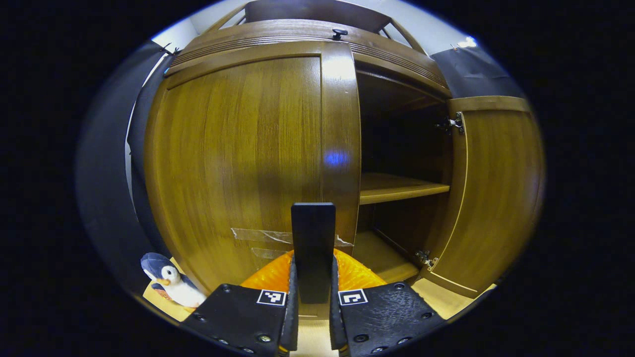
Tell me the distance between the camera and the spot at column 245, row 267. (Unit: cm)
18.7 cm
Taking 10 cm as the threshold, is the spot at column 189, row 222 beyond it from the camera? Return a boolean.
True
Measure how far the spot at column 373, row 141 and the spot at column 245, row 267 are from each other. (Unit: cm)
54.4 cm
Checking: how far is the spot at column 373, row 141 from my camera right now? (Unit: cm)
51.9 cm
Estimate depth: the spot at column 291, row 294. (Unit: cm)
7.2 cm
